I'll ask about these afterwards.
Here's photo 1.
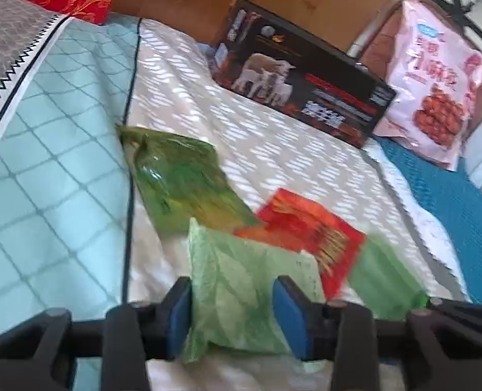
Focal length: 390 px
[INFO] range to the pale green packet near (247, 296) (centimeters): 14.7
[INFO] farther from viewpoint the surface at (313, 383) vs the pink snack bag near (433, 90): pink snack bag near (433, 90)
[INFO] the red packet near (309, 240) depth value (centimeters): 22.7
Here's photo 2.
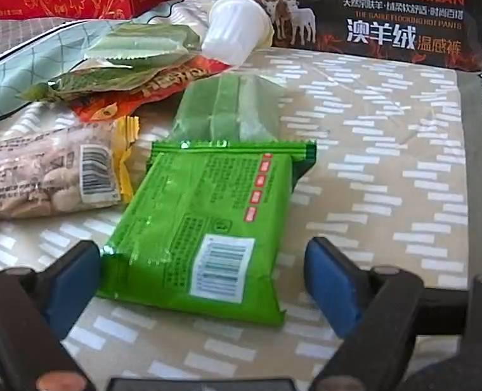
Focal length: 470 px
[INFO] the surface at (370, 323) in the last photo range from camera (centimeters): 7.5
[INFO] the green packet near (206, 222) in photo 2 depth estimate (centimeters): 14.1
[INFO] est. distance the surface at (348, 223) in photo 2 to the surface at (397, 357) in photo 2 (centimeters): 11.5
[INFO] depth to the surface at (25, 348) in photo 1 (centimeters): 7.7
